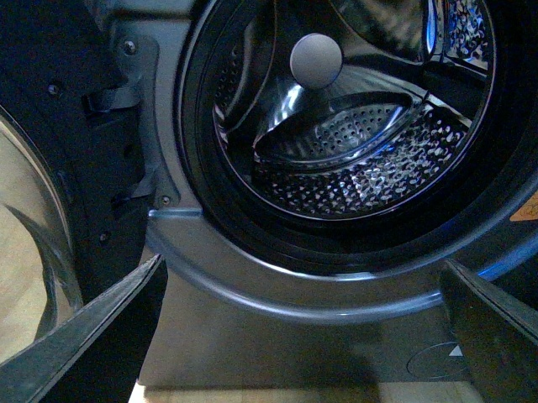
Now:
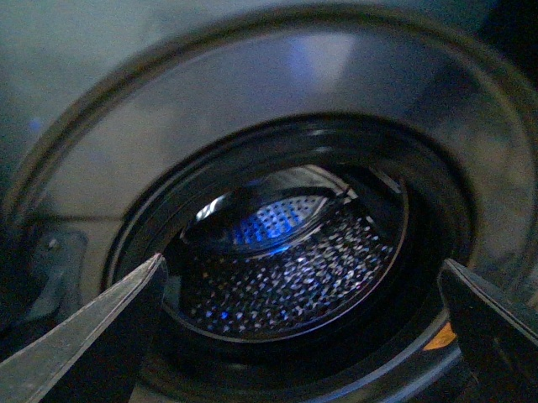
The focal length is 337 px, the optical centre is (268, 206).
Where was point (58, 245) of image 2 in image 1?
[135, 47]
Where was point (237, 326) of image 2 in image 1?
[308, 209]
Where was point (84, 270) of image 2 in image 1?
[159, 80]
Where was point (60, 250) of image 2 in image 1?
[137, 52]
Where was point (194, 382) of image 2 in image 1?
[263, 231]
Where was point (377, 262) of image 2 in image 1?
[463, 142]
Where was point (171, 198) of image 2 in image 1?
out of view
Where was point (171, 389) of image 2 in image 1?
[242, 232]
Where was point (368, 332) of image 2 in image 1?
[447, 205]
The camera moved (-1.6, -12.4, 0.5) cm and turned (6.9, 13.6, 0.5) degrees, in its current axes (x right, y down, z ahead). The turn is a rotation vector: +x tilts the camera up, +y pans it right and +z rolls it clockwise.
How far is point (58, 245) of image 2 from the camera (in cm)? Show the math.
Same point in image 1: (135, 47)
Lens distortion: small
Without the rotation = (135, 47) rotated by (-6.9, -13.6, -0.5) degrees = (40, 79)
Parallax in y = 79 - 245 = -166 px
Pixels from centre = 79 - 206 = -127 px
Depth = (focal length * move down - pixels from centre * move ahead) / parallax = (337 * (-12.4) - (-127) * 0.5) / (-166) = (-4178.8 - (-63.5)) / (-166) = -4115.3 / (-166) = 24.8 cm
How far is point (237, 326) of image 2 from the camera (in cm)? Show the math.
Same point in image 1: (308, 209)
Lens distortion: small
Without the rotation = (308, 209) rotated by (-6.9, -13.6, -0.5) degrees = (228, 250)
Parallax in y = 250 - 326 = -76 px
Pixels from centre = 250 - 206 = 44 px
Depth = (focal length * move down - pixels from centre * move ahead) / parallax = (337 * (-12.4) - 44 * 0.5) / (-76) = (-4178.8 - 22) / (-76) = -4200.8 / (-76) = 55.3 cm
